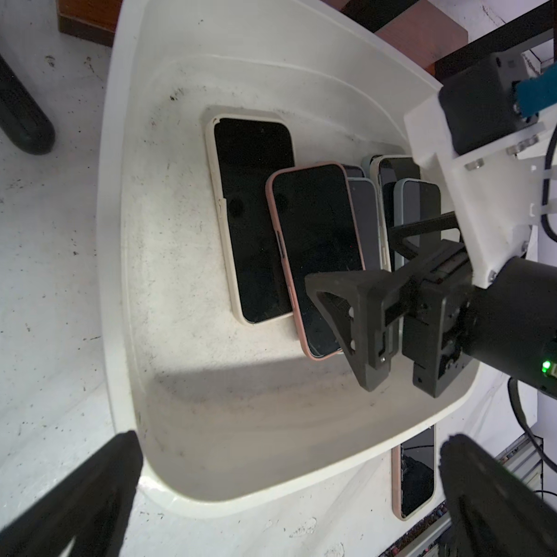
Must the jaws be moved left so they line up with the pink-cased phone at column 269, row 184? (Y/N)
Y.
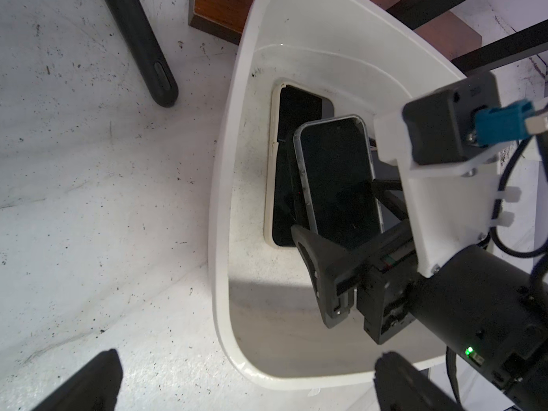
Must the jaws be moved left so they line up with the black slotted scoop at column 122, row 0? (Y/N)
Y.
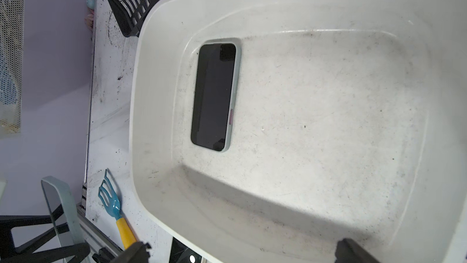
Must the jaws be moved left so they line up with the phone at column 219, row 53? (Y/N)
Y.
